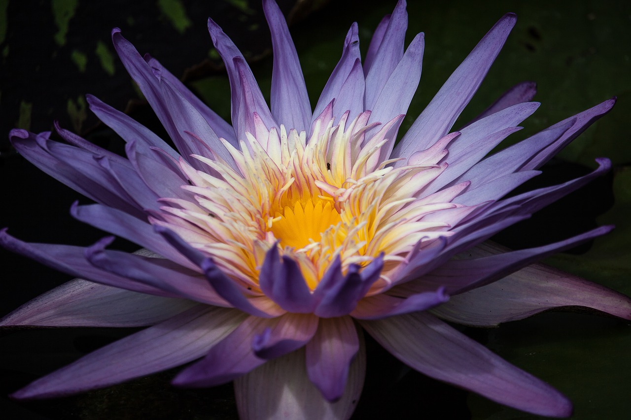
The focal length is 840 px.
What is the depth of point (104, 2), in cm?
26.2
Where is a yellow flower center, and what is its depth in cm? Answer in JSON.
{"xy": [303, 223], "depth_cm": 20.7}
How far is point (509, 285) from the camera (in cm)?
19.3
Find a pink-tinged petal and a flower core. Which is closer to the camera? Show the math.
Pink-tinged petal: pixel (141, 352), depth ≈ 16.7 cm
Flower core: pixel (308, 202), depth ≈ 20.8 cm
Comparison: 16.7 < 20.8
Closer to the camera: pink-tinged petal
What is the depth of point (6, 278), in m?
0.215
